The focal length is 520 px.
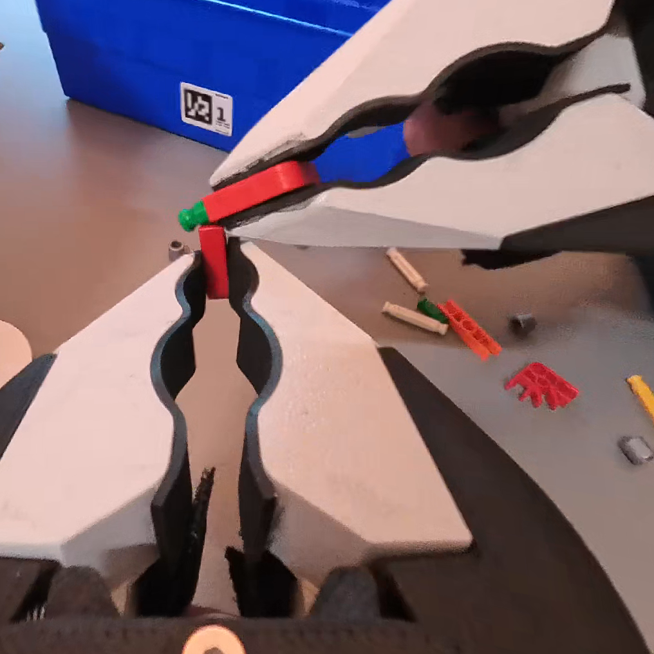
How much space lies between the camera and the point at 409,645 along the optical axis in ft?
0.179

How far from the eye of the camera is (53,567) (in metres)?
0.058

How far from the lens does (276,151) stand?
0.383 ft

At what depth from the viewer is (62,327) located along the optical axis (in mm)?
239

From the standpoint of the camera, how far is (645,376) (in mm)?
302

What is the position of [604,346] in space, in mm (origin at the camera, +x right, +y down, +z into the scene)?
(138, 9, 311)

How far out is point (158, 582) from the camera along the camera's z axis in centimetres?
18.2

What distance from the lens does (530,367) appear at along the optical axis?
28.1cm

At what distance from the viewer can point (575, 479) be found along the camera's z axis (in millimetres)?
253

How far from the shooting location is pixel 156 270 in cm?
27.9

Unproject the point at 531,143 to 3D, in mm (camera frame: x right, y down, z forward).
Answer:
(43, -41, 126)

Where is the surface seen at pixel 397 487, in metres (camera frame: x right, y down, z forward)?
(0.008, 0.021, 0.075)
